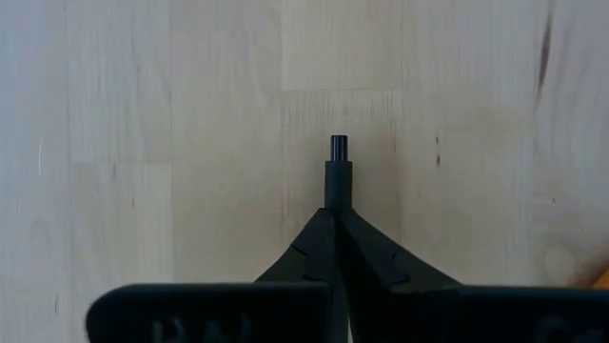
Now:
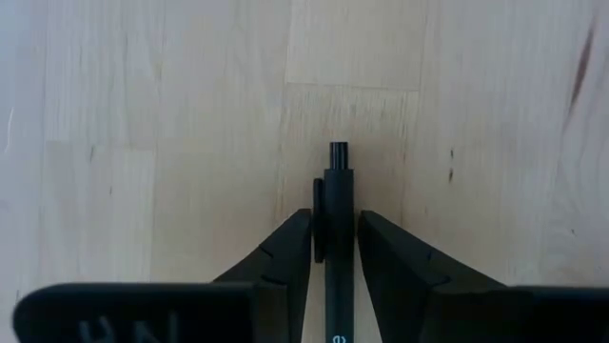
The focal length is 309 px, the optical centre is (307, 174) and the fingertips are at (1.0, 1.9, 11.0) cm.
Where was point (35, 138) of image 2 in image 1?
[63, 161]
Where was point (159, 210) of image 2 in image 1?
[177, 217]
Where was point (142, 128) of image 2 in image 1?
[157, 144]
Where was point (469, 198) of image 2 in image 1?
[456, 178]
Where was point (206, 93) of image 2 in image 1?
[213, 109]
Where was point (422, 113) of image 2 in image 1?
[407, 106]
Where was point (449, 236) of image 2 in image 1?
[441, 215]
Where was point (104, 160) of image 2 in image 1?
[125, 176]
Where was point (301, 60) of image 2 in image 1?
[295, 72]
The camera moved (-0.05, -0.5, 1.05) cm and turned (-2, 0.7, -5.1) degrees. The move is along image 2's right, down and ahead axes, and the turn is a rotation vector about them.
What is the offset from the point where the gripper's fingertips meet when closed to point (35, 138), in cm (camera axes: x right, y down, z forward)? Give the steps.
Match in image 1: (63, 161)
Lens distortion: small
With the camera's turn undone = (63, 161) rotated by (2, -0.7, 5.1) degrees = (59, 128)
Parallax in x = 59 - 35 = 24 px
Pixels from centre = 59 - 307 = -248 px
Depth = (focal length · move right - pixels from centre · move ahead) / parallax = (309 · (-0.05) - (-248) · 1.05) / 24 = (-15.45 - (-260.4)) / 24 = 244.95 / 24 = 10.2 cm
Right of the camera = (x - centre x) · depth / focal length = (35 - 307) · 10.2 / 309 = -9.0 cm
Down from the camera = (y - centre y) · depth / focal length = (138 - 174) · 10.2 / 309 = -1.2 cm
Offset = (right, down, depth) - fingertips = (-9.0, -1.2, 10.2) - (1.0, 1.9, 11.0) = (-10.0, -3.1, -0.8) cm
Would the fingertips close on that exact spot? no
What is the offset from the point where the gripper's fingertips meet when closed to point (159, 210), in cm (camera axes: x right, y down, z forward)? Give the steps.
Match in image 1: (177, 217)
Lens distortion: small
With the camera's turn undone = (177, 217) rotated by (2, -0.7, 5.1) degrees = (170, 194)
Parallax in y = 194 - 210 = -16 px
Pixels from centre = 194 - 174 = 20 px
Depth = (focal length · move down - pixels from centre · move ahead) / parallax = (309 · (-0.5) - 20 · 1.05) / (-16) = (-154.5 - 21) / (-16) = -175.5 / (-16) = 11.0 cm
Right of the camera = (x - centre x) · depth / focal length = (159 - 307) · 11.0 / 309 = -5.3 cm
Down from the camera = (y - centre y) · depth / focal length = (210 - 174) · 11.0 / 309 = 1.3 cm
Offset = (right, down, depth) - fingertips = (-5.3, 1.3, 11.0) - (1.0, 1.9, 11.0) = (-6.3, -0.6, 0.0) cm
Would the fingertips close on that exact spot? no
